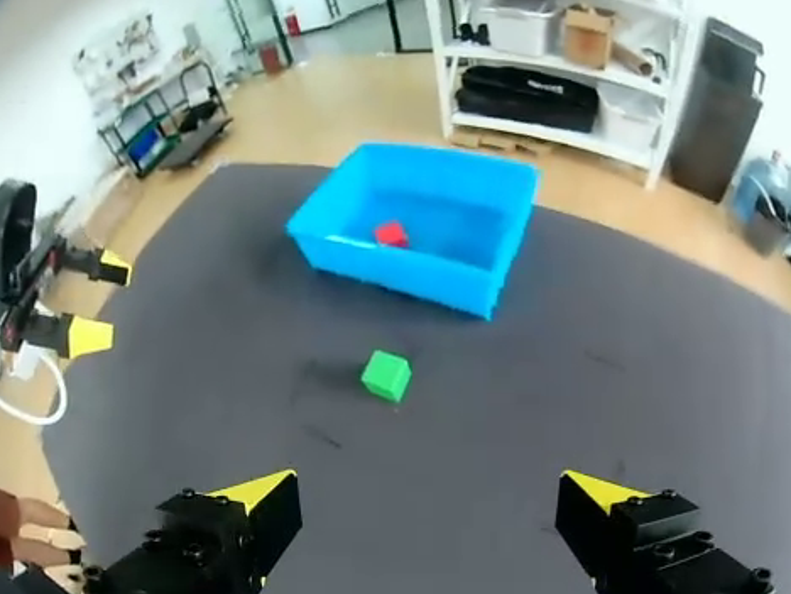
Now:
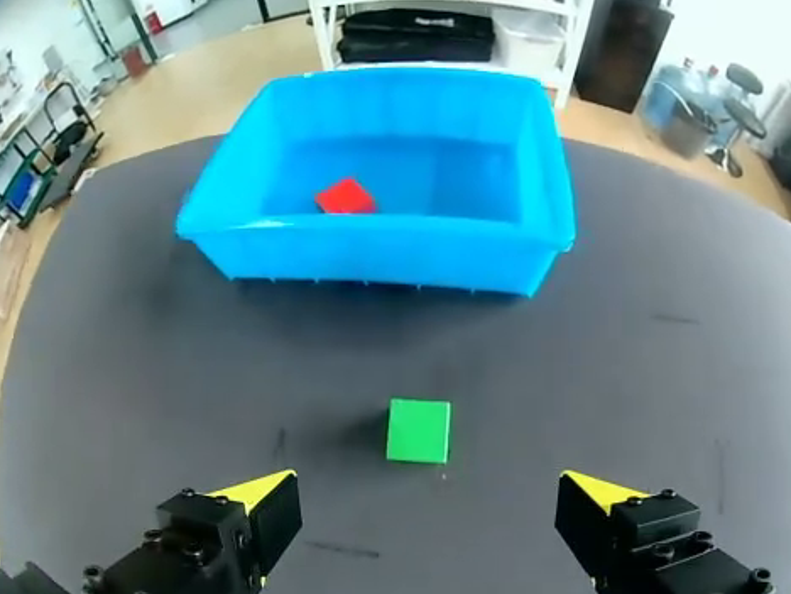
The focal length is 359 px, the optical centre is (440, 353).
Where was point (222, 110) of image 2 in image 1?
[347, 129]
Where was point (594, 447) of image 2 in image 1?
[499, 425]
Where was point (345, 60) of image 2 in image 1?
[462, 108]
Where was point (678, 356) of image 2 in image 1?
[596, 386]
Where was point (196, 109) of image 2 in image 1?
[323, 120]
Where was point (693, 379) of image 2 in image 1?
[605, 407]
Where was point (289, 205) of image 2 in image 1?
[358, 231]
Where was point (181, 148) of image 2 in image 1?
[300, 167]
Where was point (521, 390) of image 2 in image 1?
[461, 374]
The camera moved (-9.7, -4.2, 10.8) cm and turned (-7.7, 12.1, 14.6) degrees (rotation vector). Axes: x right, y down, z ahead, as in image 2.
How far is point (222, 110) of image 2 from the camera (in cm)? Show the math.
Same point in image 1: (347, 129)
Lens distortion: too large to triangulate
Depth by eye ≈ 135.8 cm
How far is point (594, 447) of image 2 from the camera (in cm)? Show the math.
Same point in image 1: (499, 425)
Lens distortion: too large to triangulate
Depth by eye ≈ 19.7 cm
